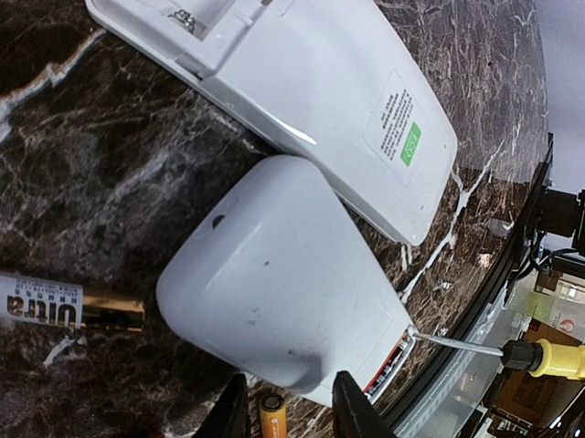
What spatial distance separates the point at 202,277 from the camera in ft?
0.22

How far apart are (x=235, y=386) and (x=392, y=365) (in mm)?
93

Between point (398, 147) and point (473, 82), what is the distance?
4.95 inches

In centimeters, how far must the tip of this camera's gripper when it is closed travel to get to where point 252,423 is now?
3.7

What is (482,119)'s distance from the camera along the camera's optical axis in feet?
0.58

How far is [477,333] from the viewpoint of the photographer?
0.892 ft

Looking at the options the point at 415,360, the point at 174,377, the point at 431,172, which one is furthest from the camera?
the point at 415,360

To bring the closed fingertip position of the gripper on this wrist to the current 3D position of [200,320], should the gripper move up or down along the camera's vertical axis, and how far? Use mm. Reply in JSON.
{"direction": "up", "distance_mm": 32}

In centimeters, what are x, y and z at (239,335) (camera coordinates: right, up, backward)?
(-1.1, -2.8, -7.2)

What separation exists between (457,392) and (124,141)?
0.42m

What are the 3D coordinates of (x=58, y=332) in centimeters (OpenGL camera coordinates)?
(-5.7, -2.8, -6.1)

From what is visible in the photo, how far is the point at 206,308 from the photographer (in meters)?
0.07

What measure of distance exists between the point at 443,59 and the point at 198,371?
178 mm

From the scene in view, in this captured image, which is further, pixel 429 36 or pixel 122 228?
pixel 429 36

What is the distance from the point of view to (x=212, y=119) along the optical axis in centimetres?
7.5

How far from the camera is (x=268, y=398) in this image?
107mm

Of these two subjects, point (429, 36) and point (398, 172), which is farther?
point (429, 36)

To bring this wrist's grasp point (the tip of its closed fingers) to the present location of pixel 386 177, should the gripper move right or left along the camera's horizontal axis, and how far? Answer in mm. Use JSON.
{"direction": "right", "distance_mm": 29}

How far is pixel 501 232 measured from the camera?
0.847 feet

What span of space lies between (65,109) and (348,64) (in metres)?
0.07

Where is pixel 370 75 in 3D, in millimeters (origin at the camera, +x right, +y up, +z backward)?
(25, 41, -81)

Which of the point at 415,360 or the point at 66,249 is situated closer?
the point at 66,249

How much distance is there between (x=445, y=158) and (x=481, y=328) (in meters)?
0.26

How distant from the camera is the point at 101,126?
0.196 ft

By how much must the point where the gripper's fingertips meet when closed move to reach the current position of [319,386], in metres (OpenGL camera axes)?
(0.010, -0.003, -0.005)

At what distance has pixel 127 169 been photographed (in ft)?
0.22

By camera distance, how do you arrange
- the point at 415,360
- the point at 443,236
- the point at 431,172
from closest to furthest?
the point at 431,172 < the point at 443,236 < the point at 415,360
